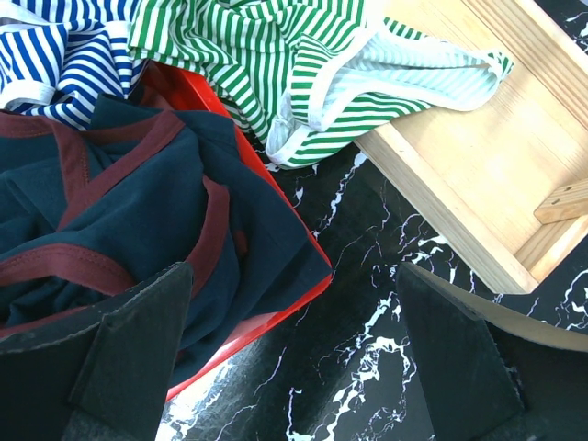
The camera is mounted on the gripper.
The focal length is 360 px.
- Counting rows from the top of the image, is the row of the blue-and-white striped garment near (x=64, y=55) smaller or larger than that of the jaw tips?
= smaller
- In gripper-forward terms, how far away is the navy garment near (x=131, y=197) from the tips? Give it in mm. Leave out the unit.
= 57
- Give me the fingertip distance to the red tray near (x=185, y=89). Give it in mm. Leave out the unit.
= 236
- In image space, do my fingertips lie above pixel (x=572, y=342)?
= yes
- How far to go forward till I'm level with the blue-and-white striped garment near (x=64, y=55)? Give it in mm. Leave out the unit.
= 188
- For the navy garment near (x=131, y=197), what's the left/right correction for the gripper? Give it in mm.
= left 89
